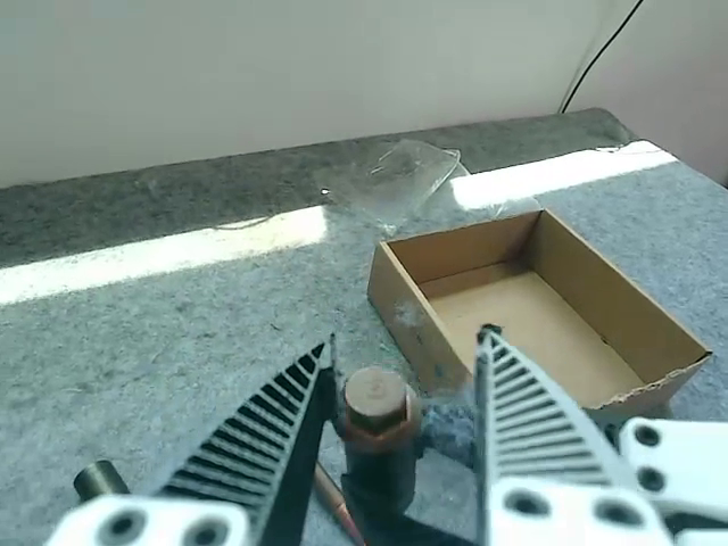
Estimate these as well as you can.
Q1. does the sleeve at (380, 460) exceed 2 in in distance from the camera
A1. yes

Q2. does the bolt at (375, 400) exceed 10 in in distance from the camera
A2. no

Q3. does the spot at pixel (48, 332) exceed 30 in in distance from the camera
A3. no

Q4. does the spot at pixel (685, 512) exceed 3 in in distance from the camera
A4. yes

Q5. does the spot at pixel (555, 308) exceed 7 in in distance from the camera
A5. yes

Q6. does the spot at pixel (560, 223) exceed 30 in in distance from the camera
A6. no

